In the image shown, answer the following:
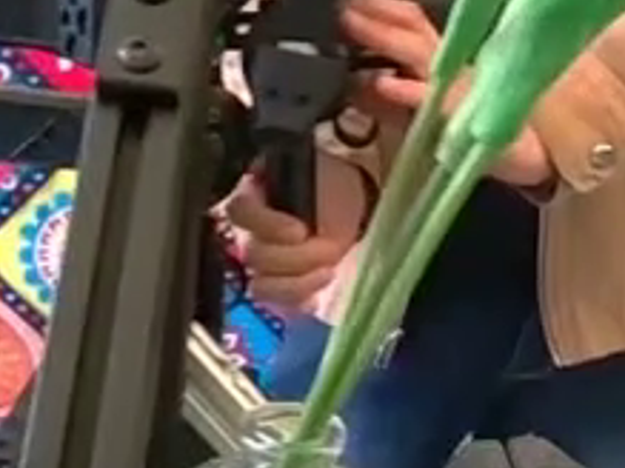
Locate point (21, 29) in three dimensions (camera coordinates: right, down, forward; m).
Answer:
(-0.119, -0.083, 0.408)

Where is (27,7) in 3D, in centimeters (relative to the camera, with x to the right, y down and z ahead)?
(-11.6, -9.2, 40.6)

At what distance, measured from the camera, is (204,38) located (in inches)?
8.81

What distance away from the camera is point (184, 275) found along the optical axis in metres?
0.208

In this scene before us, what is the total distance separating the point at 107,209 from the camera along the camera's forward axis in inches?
8.05

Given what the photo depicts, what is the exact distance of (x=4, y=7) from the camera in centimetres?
40.6

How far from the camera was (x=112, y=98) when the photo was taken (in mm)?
214

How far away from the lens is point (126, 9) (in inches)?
8.63

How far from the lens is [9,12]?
1.331ft

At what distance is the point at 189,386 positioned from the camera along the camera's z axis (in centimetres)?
30.0

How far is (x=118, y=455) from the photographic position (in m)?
0.180
